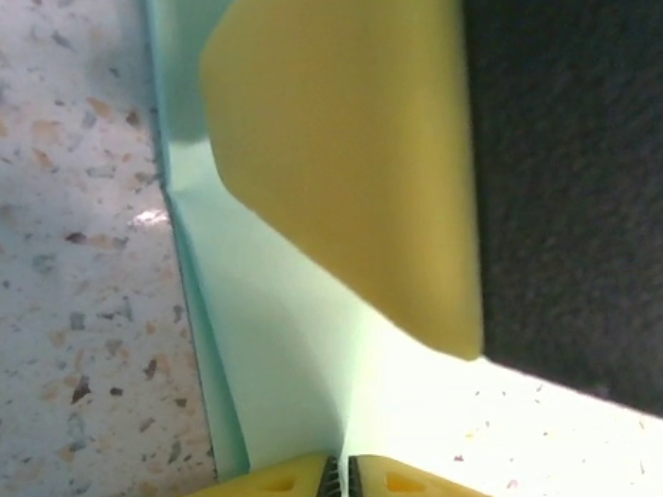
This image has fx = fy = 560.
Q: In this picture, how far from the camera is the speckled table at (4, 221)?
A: approx. 6 cm
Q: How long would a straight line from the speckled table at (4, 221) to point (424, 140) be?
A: approx. 5 cm
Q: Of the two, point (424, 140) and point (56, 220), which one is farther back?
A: point (56, 220)
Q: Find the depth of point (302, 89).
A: approx. 4 cm
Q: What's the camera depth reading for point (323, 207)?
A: approx. 5 cm
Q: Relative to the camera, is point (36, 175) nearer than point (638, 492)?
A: yes
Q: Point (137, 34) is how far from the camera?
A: approx. 7 cm
